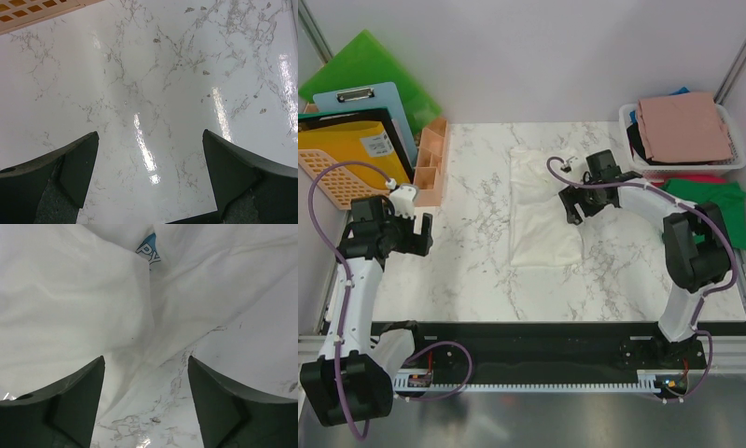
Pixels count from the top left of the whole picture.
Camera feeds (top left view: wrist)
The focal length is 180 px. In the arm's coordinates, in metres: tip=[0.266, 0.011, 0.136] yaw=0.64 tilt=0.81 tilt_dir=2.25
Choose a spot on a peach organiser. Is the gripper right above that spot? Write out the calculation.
Peach organiser: at (32, 12)
Going straight down, the gripper lands at: (154, 119)
Error right in the picture ≈ -0.159 m
Error up in the picture ≈ 0.145 m
Picture right, in the arm's axes = (cos(yaw), sin(yaw)) = (cos(0.64), sin(0.64)) = (0.802, 0.597)
Picture up, in the arm's axes = (-sin(yaw), cos(yaw)) = (-0.597, 0.802)
Move = error right · picture right + error up · picture up = -0.159 · (0.802, 0.597) + 0.145 · (-0.597, 0.802) = (-0.214, 0.021) m
Target = tip + move = (0.266, 0.011) + (-0.214, 0.021) = (0.052, 0.032) m
Distance to move = √((-0.214)² + 0.021²) = 0.215 m
Lined up (within 0.02 m)? 0.215 ≥ 0.02, so no
